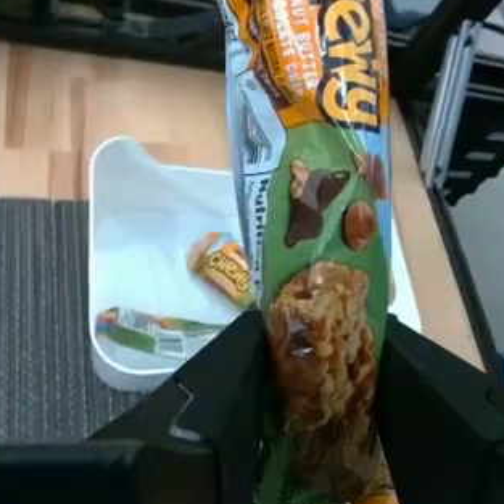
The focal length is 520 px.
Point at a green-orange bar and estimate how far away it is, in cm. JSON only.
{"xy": [305, 158], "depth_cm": 8.5}
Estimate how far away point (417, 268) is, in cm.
45.2
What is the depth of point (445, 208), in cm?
49.2
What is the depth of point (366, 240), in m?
0.084
